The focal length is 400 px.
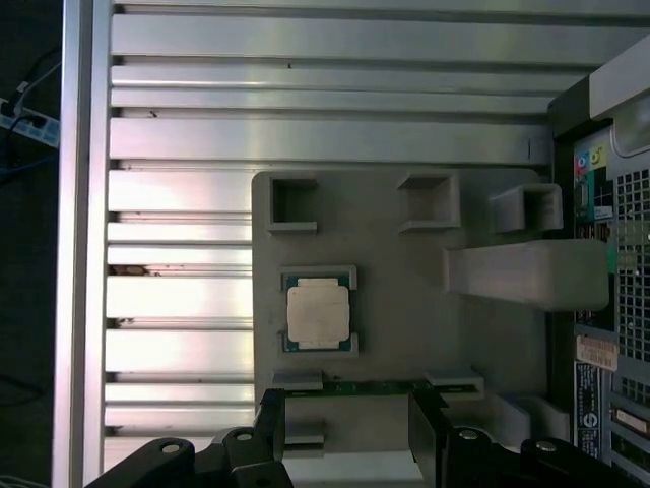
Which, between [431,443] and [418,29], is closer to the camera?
[431,443]

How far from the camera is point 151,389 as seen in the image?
11.67 inches

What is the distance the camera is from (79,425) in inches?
11.53

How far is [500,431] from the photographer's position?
0.935 feet

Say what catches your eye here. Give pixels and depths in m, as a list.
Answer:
- cpu (317, 312): 0.279 m
- green memory stick (350, 386): 0.283 m

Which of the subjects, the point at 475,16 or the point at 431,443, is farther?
the point at 475,16

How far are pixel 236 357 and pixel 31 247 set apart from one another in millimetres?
1078

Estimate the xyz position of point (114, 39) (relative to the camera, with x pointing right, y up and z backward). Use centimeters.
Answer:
(-15.9, 16.0, -30.2)

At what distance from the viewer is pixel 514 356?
0.297 metres

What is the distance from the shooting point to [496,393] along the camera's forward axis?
0.966ft

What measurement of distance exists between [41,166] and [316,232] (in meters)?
1.125

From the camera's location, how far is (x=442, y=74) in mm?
309

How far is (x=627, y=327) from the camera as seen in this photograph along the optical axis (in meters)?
0.241

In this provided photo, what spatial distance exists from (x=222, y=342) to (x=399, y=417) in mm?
141

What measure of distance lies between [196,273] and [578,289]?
0.792 feet

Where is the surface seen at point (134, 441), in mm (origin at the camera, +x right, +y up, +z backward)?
(-138, -141, -292)

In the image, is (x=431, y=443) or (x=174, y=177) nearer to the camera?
(x=431, y=443)

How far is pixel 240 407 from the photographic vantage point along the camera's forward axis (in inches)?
11.69
